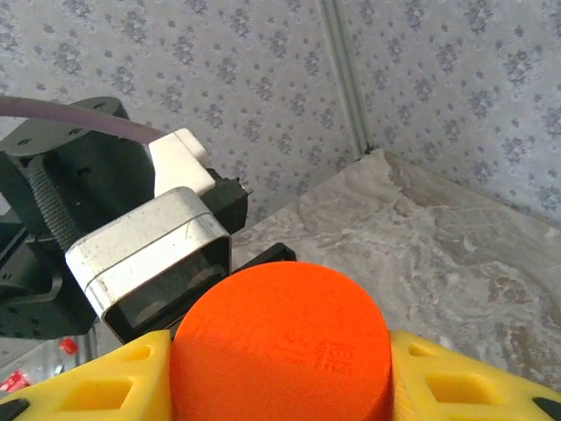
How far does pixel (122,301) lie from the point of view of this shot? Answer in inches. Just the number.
4.0
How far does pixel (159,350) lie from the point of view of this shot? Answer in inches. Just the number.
3.2
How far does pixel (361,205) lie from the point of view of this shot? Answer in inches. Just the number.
29.9
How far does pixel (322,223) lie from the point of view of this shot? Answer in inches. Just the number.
29.7
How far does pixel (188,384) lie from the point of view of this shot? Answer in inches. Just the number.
3.1
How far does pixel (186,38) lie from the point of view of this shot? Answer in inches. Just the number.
26.3
